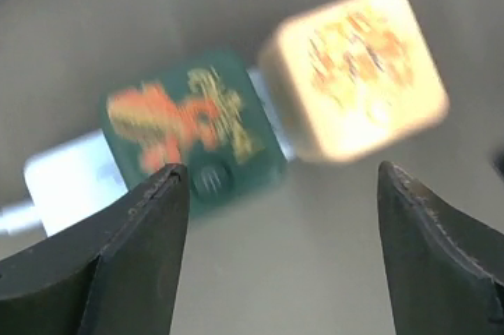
the dark green socket block at [194, 113] lateral displacement relative to the gripper (centimeters; count left as positive) = 3.1
the dark green socket block at [194, 113] forward separation from the gripper tips along the tool axis (centimeters) = 4.2
approach-axis distance from the jaw tips to the cube at [349, 71] (centimeters) = 6.2
sideways alignment to the cube at [349, 71] (centimeters; positive means left) = -2.6
